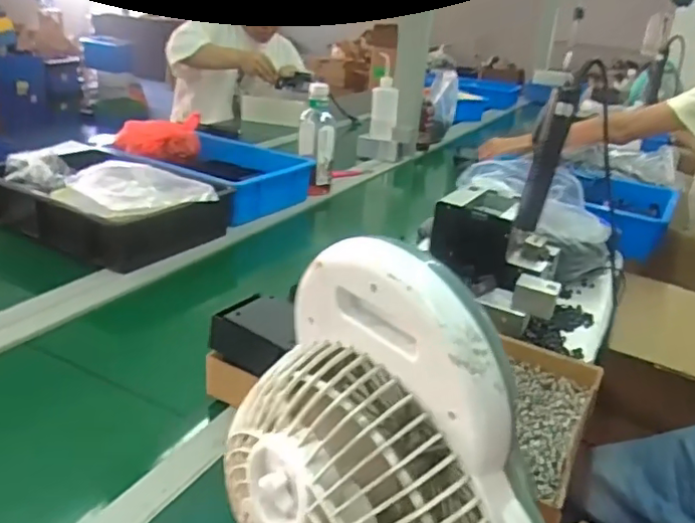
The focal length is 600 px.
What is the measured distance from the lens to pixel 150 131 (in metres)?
1.364

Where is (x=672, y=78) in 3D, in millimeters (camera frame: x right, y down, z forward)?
(1084, -608, 1992)

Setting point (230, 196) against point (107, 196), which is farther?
point (230, 196)

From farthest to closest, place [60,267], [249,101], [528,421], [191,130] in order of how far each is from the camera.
[249,101] → [191,130] → [60,267] → [528,421]

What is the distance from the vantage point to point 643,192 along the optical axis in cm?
131.4

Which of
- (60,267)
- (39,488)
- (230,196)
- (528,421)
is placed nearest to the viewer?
(528,421)

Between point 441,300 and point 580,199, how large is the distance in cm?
89.8

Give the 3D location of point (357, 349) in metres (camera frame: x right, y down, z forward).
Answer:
(0.006, 0.057, 0.390)

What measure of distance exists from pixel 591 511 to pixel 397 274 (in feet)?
2.617

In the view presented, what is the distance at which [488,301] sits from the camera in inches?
33.28

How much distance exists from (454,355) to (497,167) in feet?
2.858

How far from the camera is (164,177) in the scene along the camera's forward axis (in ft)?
3.477

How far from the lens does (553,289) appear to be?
2.627 feet

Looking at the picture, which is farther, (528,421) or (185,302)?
(185,302)

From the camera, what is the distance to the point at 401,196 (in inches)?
74.06

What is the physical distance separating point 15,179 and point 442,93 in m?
1.395

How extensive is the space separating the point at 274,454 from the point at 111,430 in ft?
2.044

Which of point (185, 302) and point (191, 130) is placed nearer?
point (185, 302)

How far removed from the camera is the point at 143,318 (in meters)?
0.960

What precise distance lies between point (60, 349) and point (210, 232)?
0.348 meters

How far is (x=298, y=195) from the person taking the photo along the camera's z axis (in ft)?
4.391

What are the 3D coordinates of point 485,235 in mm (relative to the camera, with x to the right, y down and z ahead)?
(208, -39, 899)

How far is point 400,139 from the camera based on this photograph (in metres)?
1.755
